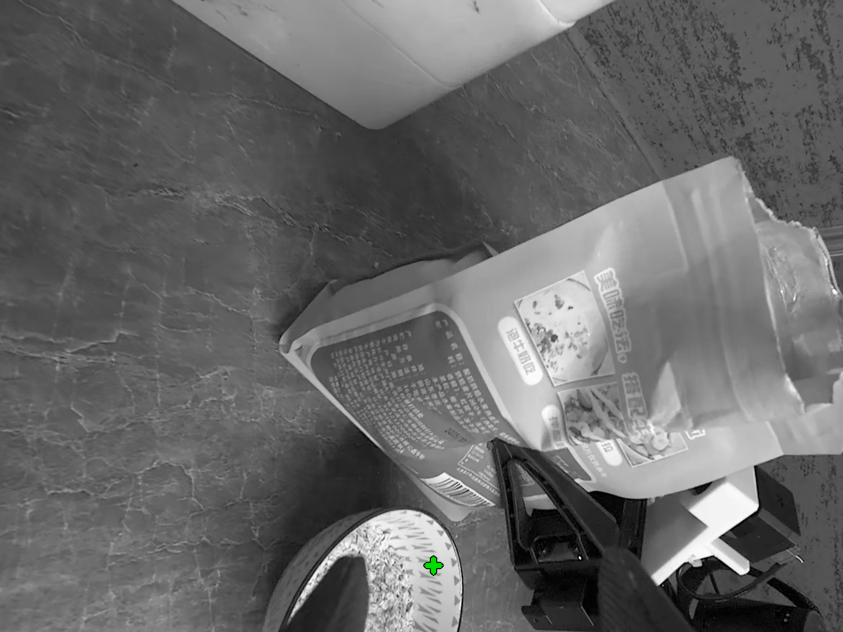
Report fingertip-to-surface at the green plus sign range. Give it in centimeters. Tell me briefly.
Around 20.9 cm, I'd say.
